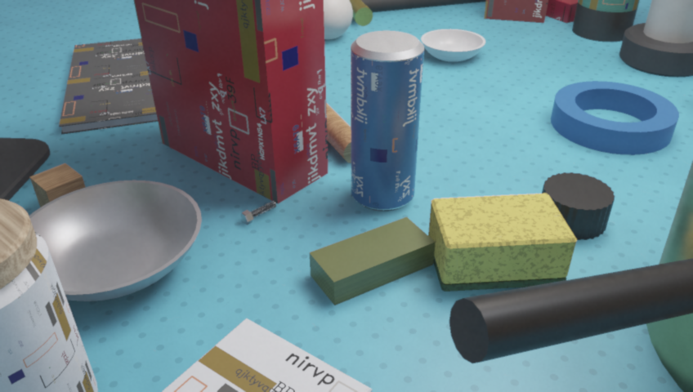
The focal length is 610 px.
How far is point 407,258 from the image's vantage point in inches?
16.54

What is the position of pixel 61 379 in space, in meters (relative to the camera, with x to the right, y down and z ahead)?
(-0.140, 0.090, 0.300)

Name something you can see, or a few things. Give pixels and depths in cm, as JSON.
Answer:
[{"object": "bowl", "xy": [453, 43], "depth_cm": 78.9}]

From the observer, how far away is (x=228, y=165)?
52.6cm

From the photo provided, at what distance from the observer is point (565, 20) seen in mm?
874

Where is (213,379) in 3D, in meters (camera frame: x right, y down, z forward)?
(-0.070, 0.097, 0.322)

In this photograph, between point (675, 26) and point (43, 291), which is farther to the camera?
point (675, 26)

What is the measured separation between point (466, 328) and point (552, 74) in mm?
585

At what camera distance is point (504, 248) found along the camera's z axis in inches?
15.62

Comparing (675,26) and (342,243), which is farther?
(675,26)

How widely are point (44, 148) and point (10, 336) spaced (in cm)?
34.2

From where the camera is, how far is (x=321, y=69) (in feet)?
1.584

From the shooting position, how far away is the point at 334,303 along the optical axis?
404mm

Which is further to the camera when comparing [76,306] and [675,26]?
[675,26]

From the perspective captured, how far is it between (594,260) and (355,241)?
174 mm

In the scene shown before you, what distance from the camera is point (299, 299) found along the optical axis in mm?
411

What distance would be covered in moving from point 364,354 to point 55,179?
287 millimetres

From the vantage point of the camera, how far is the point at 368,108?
1.451 ft
